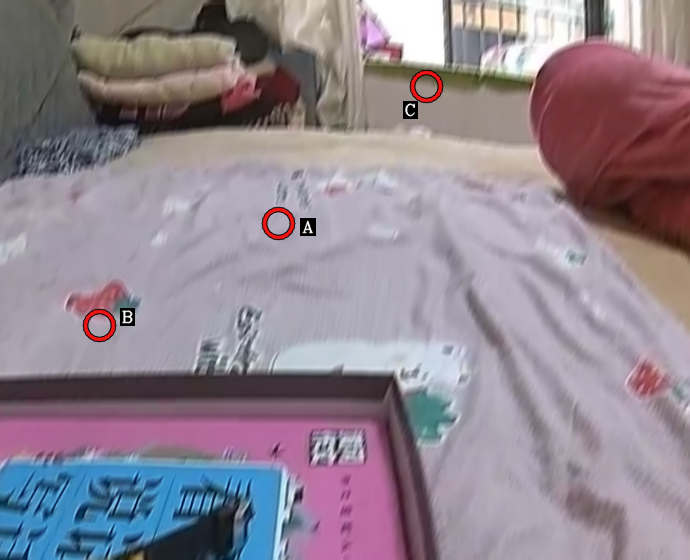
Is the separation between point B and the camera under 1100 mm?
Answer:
Yes.
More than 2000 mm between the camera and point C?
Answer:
Yes.
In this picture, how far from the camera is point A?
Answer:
757 mm.
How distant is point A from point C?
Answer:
2349 mm.
